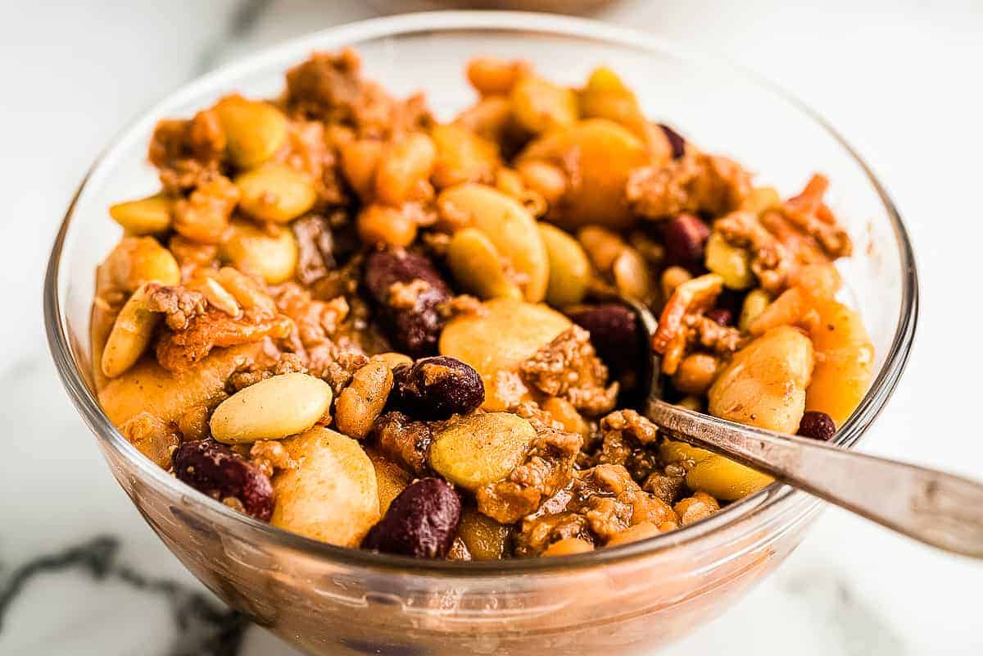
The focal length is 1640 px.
Input: What gripper opening do I need for the dark red bean @ [416, 316] in centimetres?
Output: 1.2 cm
Input: Give me a length estimate for the pale yellow bean @ [271, 409]. [centimetres]
Output: 1.8 cm
Input: What length does the dark red bean @ [416, 316] have in centimetres?
Output: 1.9 cm
